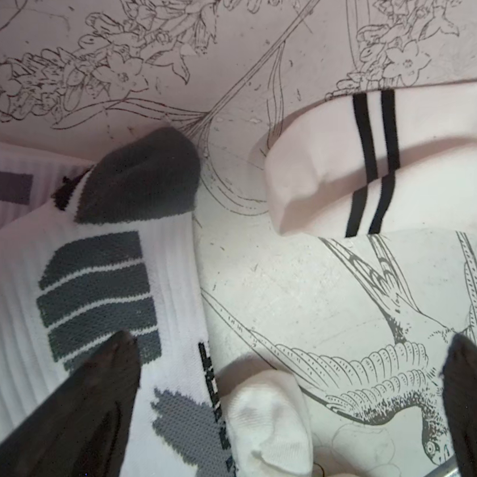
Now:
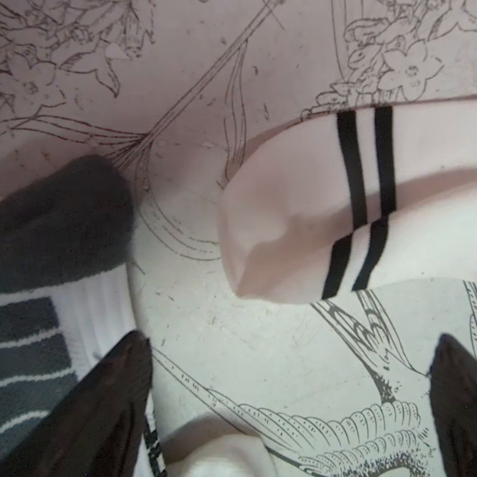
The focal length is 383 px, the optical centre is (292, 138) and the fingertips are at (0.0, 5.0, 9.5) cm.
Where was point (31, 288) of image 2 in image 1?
[127, 220]
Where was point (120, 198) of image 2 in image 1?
[192, 156]
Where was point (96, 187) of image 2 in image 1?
[174, 147]
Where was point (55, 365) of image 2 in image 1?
[138, 289]
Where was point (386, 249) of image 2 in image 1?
[393, 198]
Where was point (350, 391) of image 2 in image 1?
[368, 332]
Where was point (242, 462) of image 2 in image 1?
[280, 389]
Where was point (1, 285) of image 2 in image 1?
[106, 216]
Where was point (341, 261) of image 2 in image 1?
[359, 207]
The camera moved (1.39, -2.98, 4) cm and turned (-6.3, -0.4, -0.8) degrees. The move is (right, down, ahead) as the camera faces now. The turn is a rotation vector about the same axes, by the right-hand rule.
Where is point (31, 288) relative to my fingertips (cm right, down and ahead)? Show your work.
Same point in image 1: (127, 220)
Lens distortion: small
Without the rotation = (127, 220) rotated by (6.3, 0.4, 0.8) degrees = (132, 174)
Disparity in y = 174 - 288 = -114 px
Pixels from centre = 174 - 138 = 36 px
Depth = (focal length × move down - pixels from centre × move ahead) / disparity = (383 × (-2.98) - 36 × 4) / (-114) = (-1141.34 - 144) / (-114) = -1285.34 / (-114) = 11.3 cm
Right of the camera ≈ -7.7 cm
Down from the camera ≈ 4.1 cm
From the fingertips = (right, down, depth) - fingertips = (-7.7, 4.1, 11.3) - (0.0, 5.0, 9.5) = (-7.7, -0.9, 1.8) cm
Is that point where the fingertips would close? no
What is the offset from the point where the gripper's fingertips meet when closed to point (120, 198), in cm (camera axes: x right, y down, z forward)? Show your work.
Same point in image 1: (192, 156)
Lens distortion: small
Without the rotation = (192, 156) rotated by (6.3, 0.4, 0.8) degrees = (195, 112)
Disparity in y = 112 - 198 = -86 px
Pixels from centre = 112 - 138 = -26 px
Depth = (focal length × move down - pixels from centre × move ahead) / disparity = (383 × (-2.98) - (-26) × 4) / (-86) = (-1141.34 - (-104)) / (-86) = -1037.34 / (-86) = 12.1 cm
Right of the camera = (x - centre x) × depth / focal length = (120 - 292) × 12.1 / 383 = -5.4 cm
Down from the camera = (y - centre y) × depth / focal length = (198 - 138) × 12.1 / 383 = 1.9 cm
From the fingertips = (right, down, depth) - fingertips = (-5.4, 1.9, 12.1) - (0.0, 5.0, 9.5) = (-5.4, -3.1, 2.6) cm
Is that point where the fingertips would close? no
